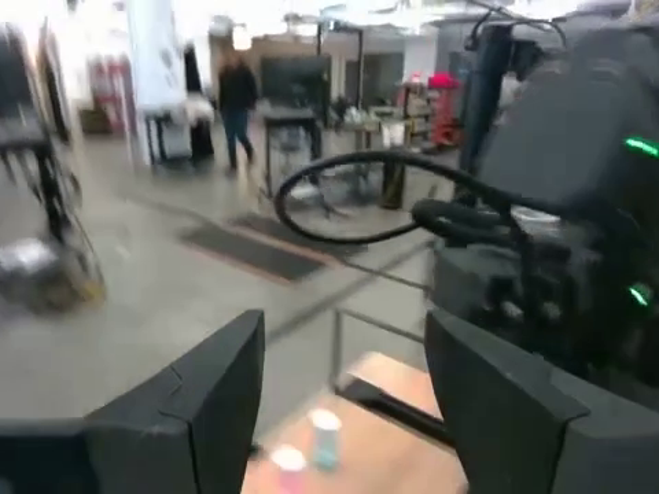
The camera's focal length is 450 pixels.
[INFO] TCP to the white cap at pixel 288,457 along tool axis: 24.5 centimetres
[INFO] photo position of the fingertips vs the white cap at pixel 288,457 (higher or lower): higher
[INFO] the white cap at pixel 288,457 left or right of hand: left
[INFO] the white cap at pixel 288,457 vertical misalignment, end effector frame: down by 28.5 centimetres
